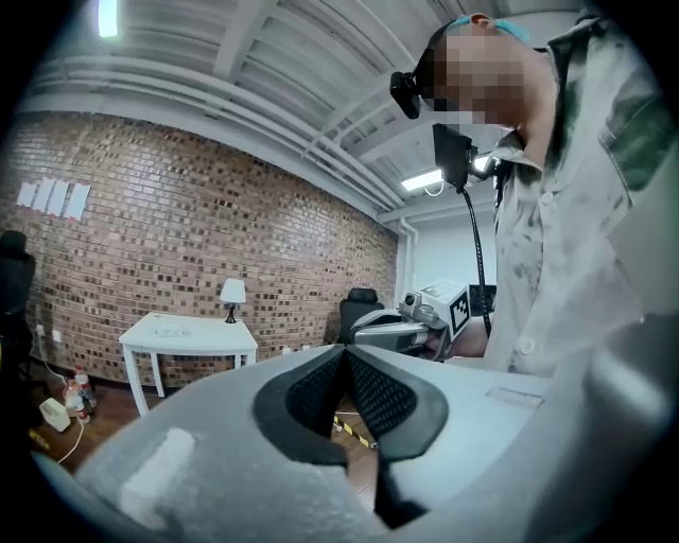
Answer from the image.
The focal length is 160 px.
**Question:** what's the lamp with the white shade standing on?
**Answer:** The lamp is standing on a white table.

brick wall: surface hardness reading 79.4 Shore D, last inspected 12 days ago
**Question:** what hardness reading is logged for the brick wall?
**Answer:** The brick wall's logged hardness is 79.4 Shore D.

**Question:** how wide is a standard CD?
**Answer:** A standard CD is 12 cm in diameter.

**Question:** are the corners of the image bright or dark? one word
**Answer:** Dark

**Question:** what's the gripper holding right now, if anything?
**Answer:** Nothing, it's empty

**Question:** From where the camera is, is the spot at pixel (396, 243) the more distant one compared to the lamp at (231, 292)? Yes or no?
**Answer:** Yes.

**Question:** From where this photo was taken, how far away is the spot at pixel (272, 204) (metres)? Answer in a sentence.
**Answer:** The spot at pixel (272, 204) is at a depth of 1.47 metres.

